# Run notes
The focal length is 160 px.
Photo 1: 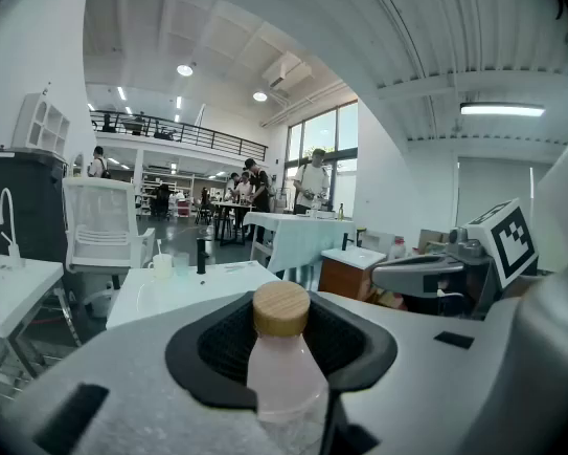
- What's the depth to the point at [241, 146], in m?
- around 5.64 meters
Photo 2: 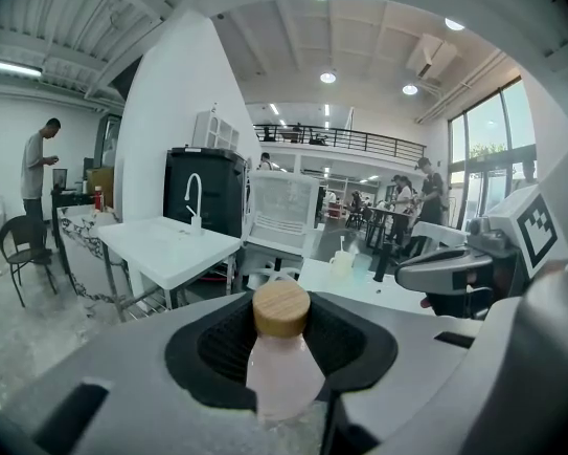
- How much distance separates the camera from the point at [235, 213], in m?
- around 1.31 meters
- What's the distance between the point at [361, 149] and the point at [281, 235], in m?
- around 5.65 meters
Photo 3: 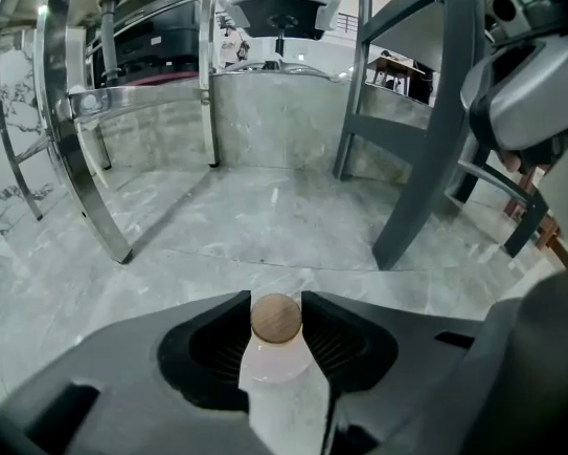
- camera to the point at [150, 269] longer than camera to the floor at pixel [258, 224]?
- nope
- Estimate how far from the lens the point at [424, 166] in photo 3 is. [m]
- around 0.15 meters
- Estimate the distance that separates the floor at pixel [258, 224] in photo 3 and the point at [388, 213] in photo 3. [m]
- around 0.33 meters
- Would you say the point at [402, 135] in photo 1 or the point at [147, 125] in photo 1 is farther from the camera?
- the point at [147, 125] in photo 1
